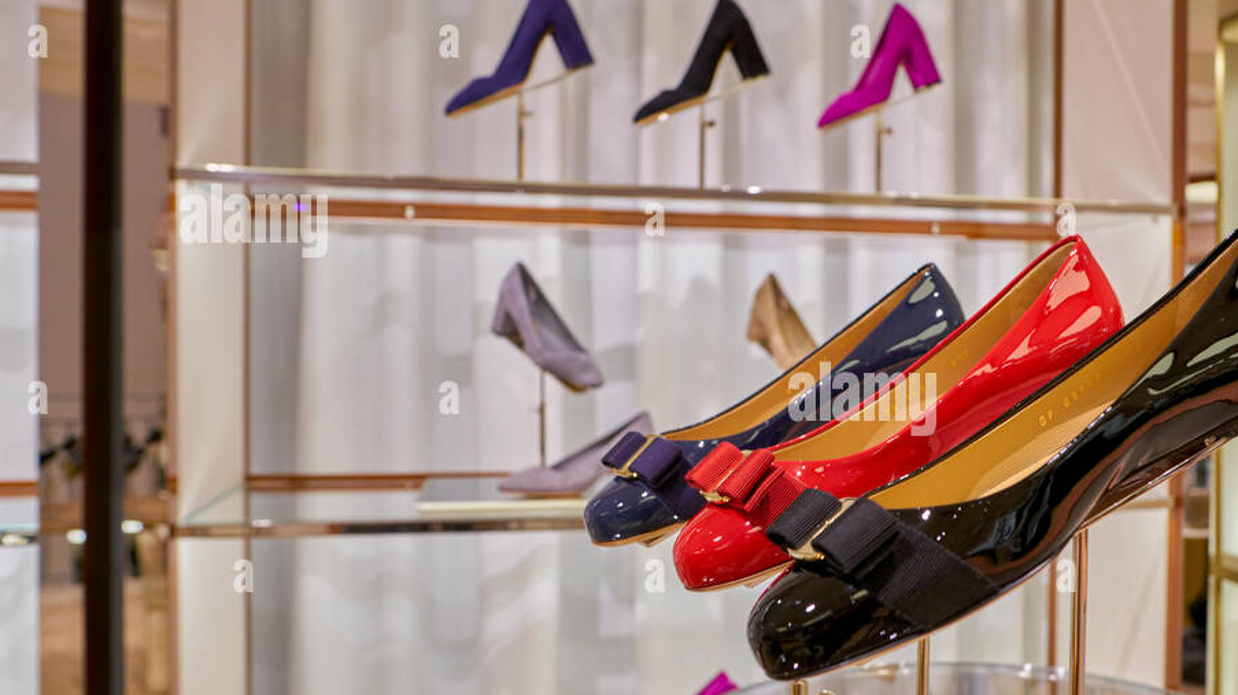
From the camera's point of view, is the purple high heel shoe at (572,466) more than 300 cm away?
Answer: No.
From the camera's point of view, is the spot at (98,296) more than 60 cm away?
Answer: Yes.
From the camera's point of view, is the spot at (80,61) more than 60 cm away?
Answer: Yes.
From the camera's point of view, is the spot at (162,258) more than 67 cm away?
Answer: Yes.
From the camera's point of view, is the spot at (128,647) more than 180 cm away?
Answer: No.
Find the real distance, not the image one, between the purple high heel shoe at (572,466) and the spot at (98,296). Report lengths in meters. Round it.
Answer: 0.52 m.
